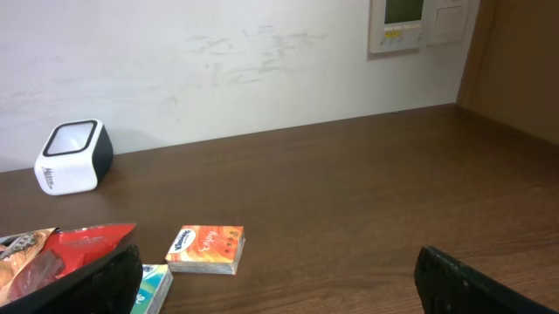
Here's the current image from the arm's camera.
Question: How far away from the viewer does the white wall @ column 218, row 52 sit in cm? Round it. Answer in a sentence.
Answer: It's 55 cm away.

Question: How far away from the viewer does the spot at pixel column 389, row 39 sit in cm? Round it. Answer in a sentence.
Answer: It's 59 cm away.

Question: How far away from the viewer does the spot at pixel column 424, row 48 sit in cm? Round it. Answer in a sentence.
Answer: It's 62 cm away.

